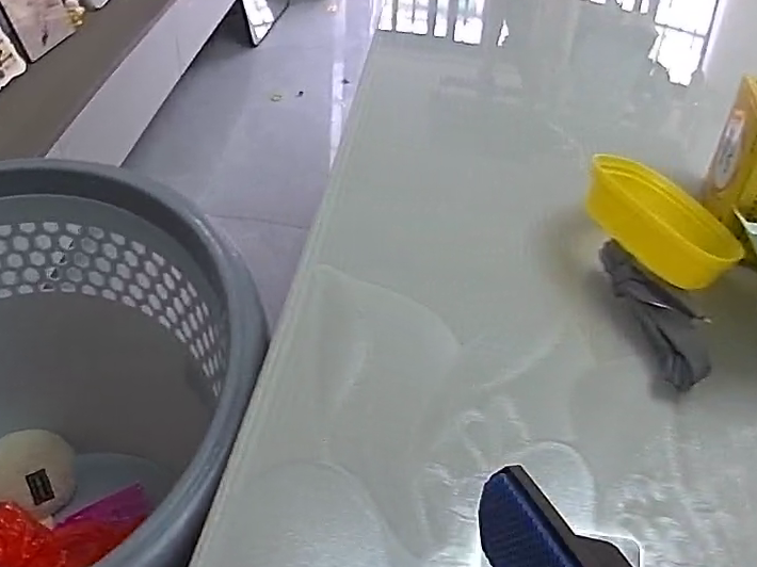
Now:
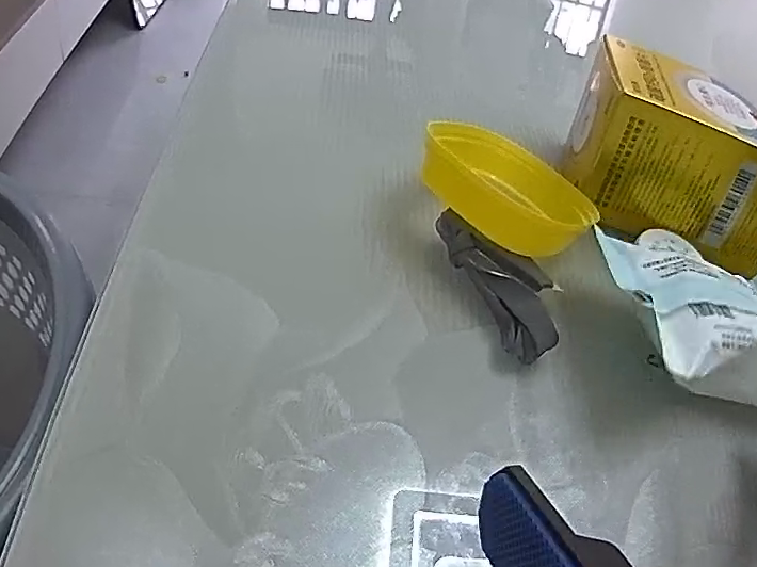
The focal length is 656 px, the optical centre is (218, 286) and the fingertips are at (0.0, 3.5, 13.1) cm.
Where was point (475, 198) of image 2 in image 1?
[639, 231]
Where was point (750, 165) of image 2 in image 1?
out of view
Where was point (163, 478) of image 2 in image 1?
[355, 490]
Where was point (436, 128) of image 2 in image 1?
[602, 161]
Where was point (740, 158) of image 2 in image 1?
out of view
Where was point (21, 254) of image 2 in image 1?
[183, 264]
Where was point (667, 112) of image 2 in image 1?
out of view
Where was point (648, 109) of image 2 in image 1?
out of view
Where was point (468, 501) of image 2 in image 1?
[631, 521]
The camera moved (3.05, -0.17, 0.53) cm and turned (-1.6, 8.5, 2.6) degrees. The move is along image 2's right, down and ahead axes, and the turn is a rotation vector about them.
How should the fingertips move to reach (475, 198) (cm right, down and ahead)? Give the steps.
Same point in image 1: (639, 231)
Lens distortion: too large to triangulate
Depth ~ 21.4 cm
Right of the camera ~ 8.9 cm
Down from the camera ~ -3.1 cm
Offset = (right, down, depth) - fingertips = (8.9, -3.1, 21.4) - (0.0, 3.5, 13.1) = (8.9, -6.6, 8.3) cm
Between the fingers? no
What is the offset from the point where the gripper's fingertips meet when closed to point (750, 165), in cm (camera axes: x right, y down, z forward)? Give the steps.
Same point in image 1: out of view, so can't triangulate
Depth ~ 19.9 cm
Right of the camera ~ 21.8 cm
Down from the camera ~ -4.9 cm
Offset = (right, down, depth) - fingertips = (21.8, -4.9, 19.9) - (0.0, 3.5, 13.1) = (21.8, -8.4, 6.8) cm
Between the fingers? no
